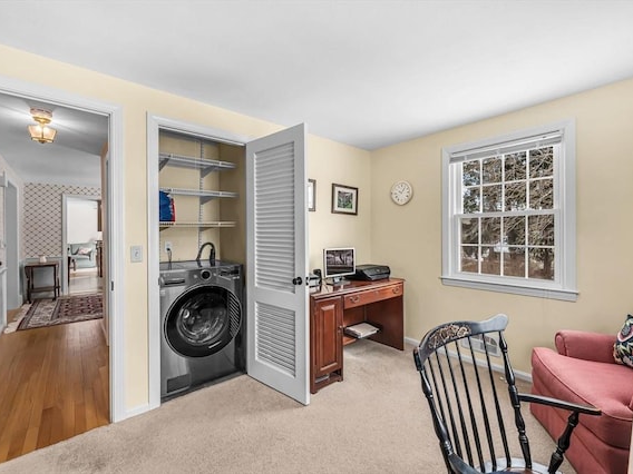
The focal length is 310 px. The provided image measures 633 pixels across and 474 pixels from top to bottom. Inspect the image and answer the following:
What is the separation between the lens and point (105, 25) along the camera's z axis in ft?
5.48

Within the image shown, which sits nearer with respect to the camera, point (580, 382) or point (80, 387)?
point (580, 382)

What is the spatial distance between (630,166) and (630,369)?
140cm

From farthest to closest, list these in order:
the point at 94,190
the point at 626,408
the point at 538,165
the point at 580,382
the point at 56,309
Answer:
the point at 94,190, the point at 56,309, the point at 538,165, the point at 580,382, the point at 626,408

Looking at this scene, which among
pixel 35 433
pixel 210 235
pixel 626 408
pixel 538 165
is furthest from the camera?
pixel 210 235

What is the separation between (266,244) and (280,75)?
1.27 meters

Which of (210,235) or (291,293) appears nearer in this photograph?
(291,293)

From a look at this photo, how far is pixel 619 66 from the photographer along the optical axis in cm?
196

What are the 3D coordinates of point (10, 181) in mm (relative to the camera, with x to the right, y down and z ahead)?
(-4851, -876, 5122)

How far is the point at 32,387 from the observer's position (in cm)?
271

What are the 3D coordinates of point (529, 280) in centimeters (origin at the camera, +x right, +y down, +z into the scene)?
(189, 39, 266)

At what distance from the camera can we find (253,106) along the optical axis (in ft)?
8.80

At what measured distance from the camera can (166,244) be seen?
297cm

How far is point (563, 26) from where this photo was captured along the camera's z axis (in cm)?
159

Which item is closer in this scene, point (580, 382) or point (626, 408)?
point (626, 408)

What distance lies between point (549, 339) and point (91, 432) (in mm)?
3466

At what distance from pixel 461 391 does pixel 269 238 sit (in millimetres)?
1963

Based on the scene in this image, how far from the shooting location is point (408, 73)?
2.10m

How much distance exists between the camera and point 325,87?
2.31 metres

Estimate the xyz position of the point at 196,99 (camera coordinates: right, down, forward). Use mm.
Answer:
(-968, -1117, 2554)

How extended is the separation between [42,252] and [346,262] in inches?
265

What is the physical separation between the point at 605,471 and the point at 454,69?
2326 mm

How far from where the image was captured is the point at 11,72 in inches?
73.9
